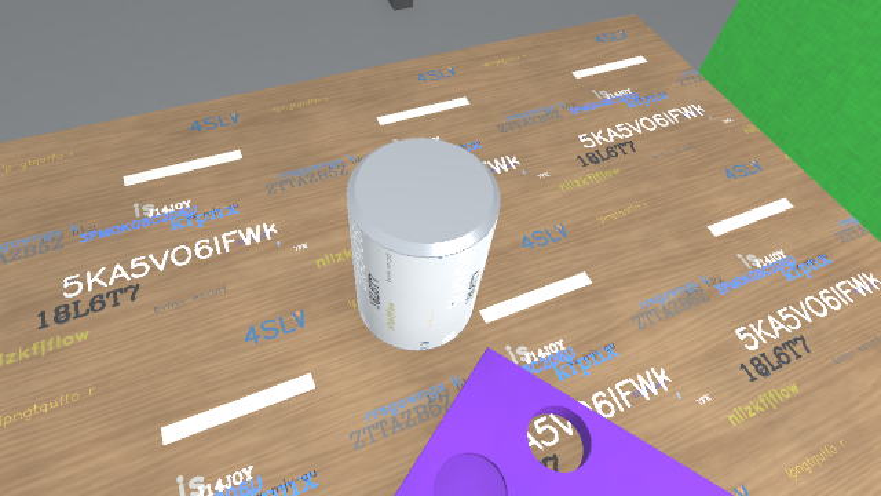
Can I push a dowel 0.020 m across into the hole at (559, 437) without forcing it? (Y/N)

Y.

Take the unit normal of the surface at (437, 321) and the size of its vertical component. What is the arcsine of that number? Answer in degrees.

0 degrees.

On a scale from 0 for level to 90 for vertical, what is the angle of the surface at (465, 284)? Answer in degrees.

90 degrees.

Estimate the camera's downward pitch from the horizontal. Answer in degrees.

55 degrees.

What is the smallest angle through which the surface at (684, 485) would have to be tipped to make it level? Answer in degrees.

0 degrees.

